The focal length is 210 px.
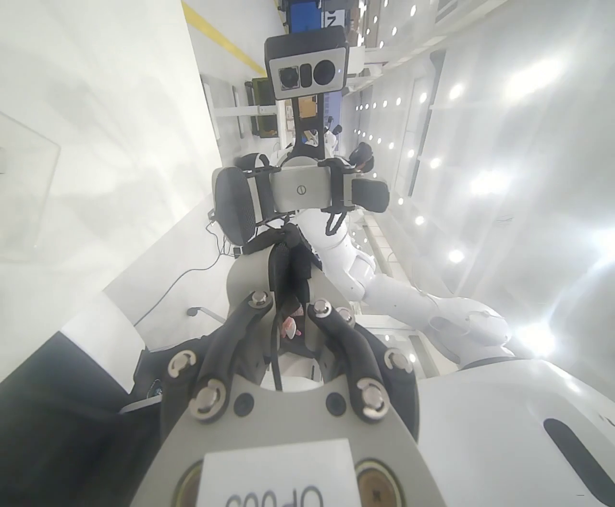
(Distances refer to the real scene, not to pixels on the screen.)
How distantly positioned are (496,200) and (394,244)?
2.467m

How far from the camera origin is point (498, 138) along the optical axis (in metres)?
3.862

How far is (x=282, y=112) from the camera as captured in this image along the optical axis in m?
1.617

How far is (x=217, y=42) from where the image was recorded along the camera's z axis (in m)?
1.779

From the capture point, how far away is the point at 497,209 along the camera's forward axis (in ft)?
12.997

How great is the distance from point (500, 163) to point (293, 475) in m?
5.567

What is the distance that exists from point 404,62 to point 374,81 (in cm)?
72.7

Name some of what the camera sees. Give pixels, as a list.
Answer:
- zip tie (275, 352)

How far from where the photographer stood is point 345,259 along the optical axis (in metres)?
0.451

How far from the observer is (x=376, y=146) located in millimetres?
6180

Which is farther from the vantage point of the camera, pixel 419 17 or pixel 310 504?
pixel 419 17

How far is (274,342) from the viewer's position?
0.325 ft

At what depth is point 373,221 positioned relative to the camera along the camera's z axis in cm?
687.1

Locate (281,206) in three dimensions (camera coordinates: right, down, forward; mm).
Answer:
(-14, -43, 205)

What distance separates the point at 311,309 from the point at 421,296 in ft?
1.628

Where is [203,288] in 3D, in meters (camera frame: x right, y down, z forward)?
(-0.711, 0.283, 1.648)

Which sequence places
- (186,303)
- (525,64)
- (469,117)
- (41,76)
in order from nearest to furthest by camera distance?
(41,76), (186,303), (525,64), (469,117)

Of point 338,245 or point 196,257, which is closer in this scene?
point 338,245
